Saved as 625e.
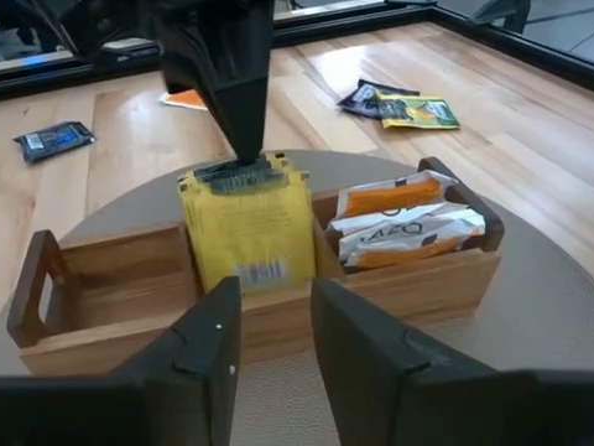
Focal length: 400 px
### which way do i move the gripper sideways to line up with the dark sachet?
left

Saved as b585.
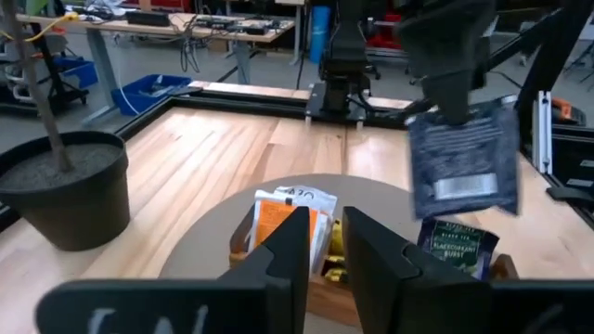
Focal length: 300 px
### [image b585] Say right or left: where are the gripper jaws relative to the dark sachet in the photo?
left

